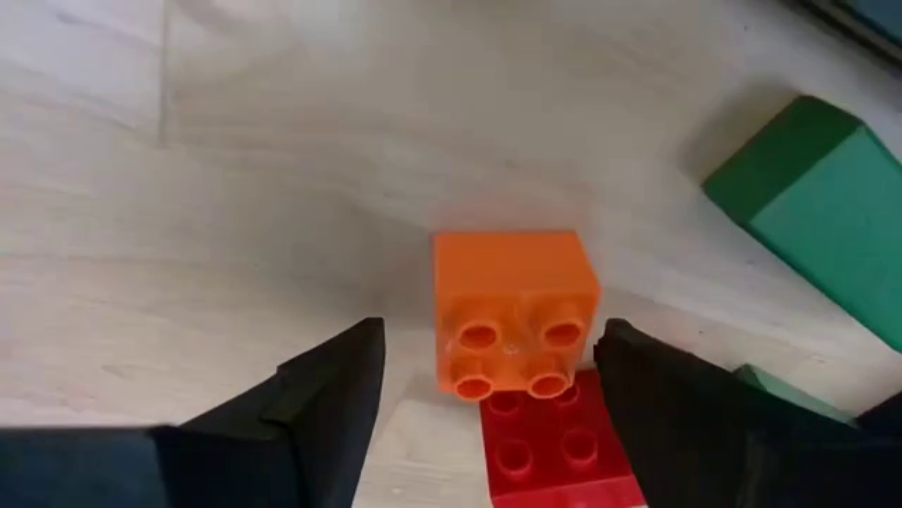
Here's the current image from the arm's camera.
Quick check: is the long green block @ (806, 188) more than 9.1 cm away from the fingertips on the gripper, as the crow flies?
no
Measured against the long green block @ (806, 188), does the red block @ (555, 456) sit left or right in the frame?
left
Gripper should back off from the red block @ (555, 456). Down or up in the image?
up
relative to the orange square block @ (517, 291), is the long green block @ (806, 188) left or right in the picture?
right
